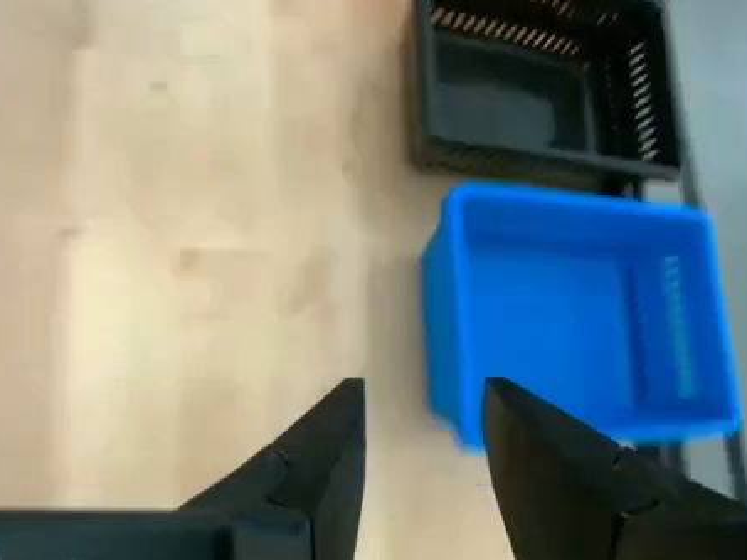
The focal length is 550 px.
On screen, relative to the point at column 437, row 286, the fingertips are lower.
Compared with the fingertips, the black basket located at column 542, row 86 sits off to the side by 9.4 cm right.
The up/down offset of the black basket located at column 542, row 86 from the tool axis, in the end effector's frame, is 6.5 cm up.
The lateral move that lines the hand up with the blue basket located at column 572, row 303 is 10.3 cm right.
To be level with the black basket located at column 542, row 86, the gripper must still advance 26.9 cm.
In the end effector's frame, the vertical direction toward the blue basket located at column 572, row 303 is down.
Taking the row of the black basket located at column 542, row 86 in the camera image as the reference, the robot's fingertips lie below it.
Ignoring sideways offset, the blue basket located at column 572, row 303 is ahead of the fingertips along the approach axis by 19.6 cm.
